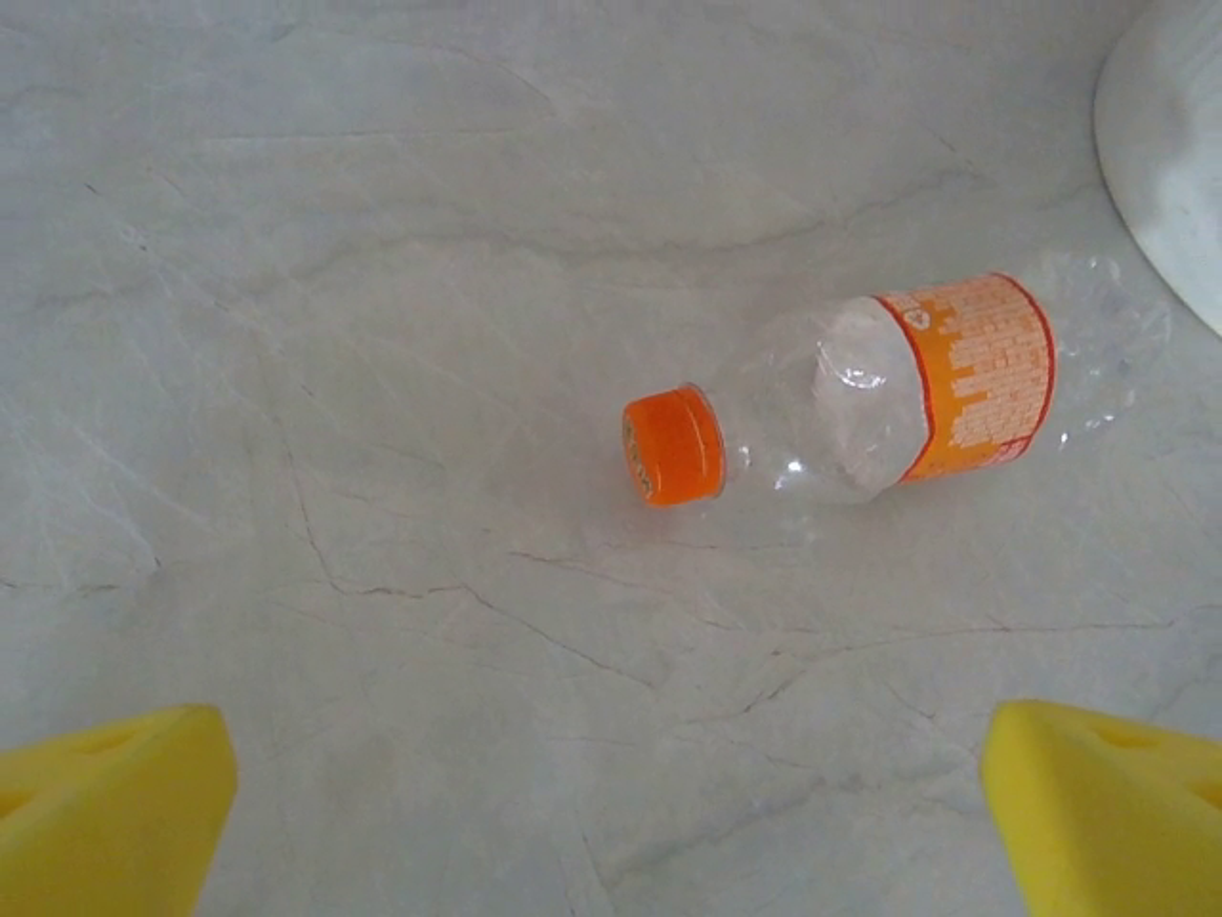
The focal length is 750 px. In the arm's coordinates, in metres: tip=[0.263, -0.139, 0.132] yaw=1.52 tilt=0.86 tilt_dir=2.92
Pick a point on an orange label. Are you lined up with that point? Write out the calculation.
Orange label: pixel (978, 333)
Spot straight below the gripper: (519, 759)
Offset right in the picture ≈ 0.111 m
Offset up in the picture ≈ 0.103 m
Picture right, in the arm's axes = (cos(yaw), sin(yaw)) = (cos(1.52), sin(1.52)) = (0.051, 0.999)
Picture up, in the arm's axes = (-sin(yaw), cos(yaw)) = (-0.999, 0.051)
Move = offset right · picture right + offset up · picture up = 0.111 · (0.051, 0.999) + 0.103 · (-0.999, 0.051) = (-0.097, 0.116) m
Target = tip + move = (0.263, -0.139) + (-0.097, 0.116) = (0.166, -0.023) m
Distance to move = √((-0.097)² + 0.116²) = 0.151 m
Lined up (within 0.02 m)? 0.151 ≥ 0.02, so no
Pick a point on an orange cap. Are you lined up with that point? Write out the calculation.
Orange cap: pixel (673, 434)
Spot straight below the gripper: (519, 759)
Offset right in the picture ≈ 0.033 m
Offset up in the picture ≈ 0.078 m
Picture right, in the arm's axes = (cos(yaw), sin(yaw)) = (cos(1.52), sin(1.52)) = (0.051, 0.999)
Picture up, in the arm's axes = (-sin(yaw), cos(yaw)) = (-0.999, 0.051)
Move = offset right · picture right + offset up · picture up = 0.033 · (0.051, 0.999) + 0.078 · (-0.999, 0.051) = (-0.076, 0.037) m
Target = tip + move = (0.263, -0.139) + (-0.076, 0.037) = (0.187, -0.102) m
Distance to move = √((-0.076)² + 0.037²) = 0.085 m
Lined up (within 0.02 m)? 0.085 ≥ 0.02, so no
